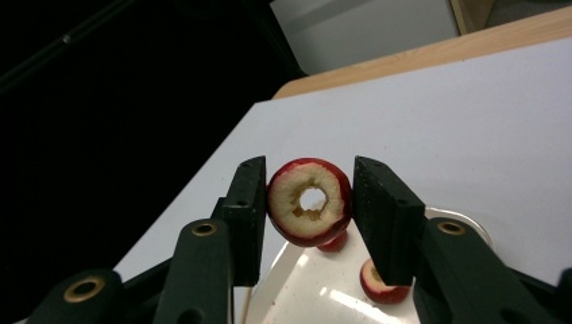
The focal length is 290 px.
When the tray located at <348, 285> and the spot at pixel <440, 27> are compared by camera distance, the farther is the spot at pixel <440, 27>.
From the tray located at <348, 285> to the spot at pixel <495, 139> it is 16.4cm.
From the spot at pixel <440, 27> to the spot at pixel <553, 222> it is 134.1cm.
The spot at pixel <509, 88> and the spot at pixel <316, 115> are 23.3cm apart.
The spot at pixel <371, 16> and the spot at pixel <498, 30> are 118.0cm apart.
From where the picture was taken, the spot at pixel <498, 30> is about 34.2cm away.
Looking through the camera, the spot at pixel <553, 222> is about 17.3cm away.
The spot at pixel <371, 16> sits 138.3cm from the camera.
